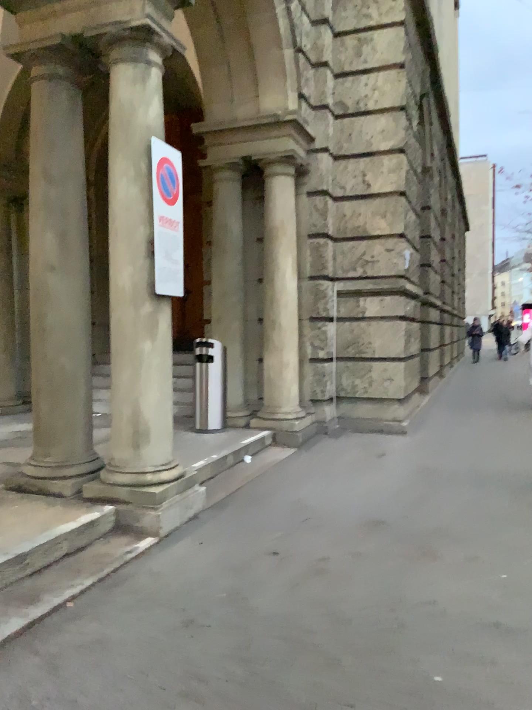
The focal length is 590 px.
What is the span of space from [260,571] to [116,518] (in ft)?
3.60

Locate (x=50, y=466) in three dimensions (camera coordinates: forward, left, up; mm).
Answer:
(4141, 1511, -834)

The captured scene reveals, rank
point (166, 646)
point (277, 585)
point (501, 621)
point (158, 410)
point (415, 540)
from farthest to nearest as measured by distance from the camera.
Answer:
point (158, 410), point (415, 540), point (277, 585), point (501, 621), point (166, 646)

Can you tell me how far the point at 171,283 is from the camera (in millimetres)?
3924

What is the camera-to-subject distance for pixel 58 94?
4.11m

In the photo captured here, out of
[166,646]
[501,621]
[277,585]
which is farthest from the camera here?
[277,585]

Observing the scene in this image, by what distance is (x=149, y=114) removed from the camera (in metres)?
3.89

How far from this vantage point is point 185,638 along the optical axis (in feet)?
8.35

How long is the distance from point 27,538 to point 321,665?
5.72 ft

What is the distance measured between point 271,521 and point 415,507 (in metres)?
1.07

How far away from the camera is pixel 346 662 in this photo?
237cm

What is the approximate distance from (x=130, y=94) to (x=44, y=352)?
1844 millimetres

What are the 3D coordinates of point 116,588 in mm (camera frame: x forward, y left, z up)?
(2994, 755, -1222)

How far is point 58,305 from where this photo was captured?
4.13 m

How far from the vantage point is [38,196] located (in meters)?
4.07

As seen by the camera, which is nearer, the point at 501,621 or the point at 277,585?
the point at 501,621

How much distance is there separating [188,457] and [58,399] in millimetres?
1015

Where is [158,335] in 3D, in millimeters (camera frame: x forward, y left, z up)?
(3906, 709, 77)

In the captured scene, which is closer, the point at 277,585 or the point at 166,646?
the point at 166,646

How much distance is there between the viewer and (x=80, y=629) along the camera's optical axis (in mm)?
2596

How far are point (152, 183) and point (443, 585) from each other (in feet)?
9.71

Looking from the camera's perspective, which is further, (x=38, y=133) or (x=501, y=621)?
(x=38, y=133)

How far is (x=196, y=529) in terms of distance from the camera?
3.84m
